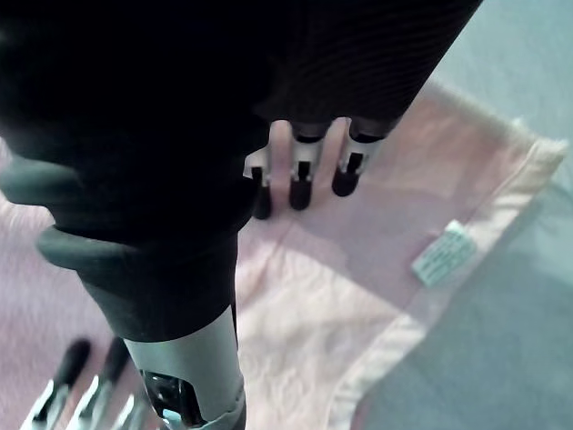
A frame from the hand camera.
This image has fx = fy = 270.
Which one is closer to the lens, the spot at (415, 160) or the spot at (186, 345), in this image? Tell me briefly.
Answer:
The spot at (186, 345), it seems.
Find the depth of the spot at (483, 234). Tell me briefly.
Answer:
Around 17.9cm.
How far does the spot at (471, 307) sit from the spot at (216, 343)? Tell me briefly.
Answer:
approx 18.9cm
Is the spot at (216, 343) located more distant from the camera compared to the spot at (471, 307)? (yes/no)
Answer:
no
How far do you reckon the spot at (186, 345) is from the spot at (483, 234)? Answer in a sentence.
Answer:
My estimate is 18.9cm.
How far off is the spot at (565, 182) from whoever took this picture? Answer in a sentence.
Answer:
The camera is 17.5cm from the spot at (565, 182).
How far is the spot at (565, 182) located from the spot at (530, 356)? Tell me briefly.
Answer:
approx 12.7cm
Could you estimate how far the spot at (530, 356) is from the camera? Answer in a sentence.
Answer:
The depth is 19.9cm.
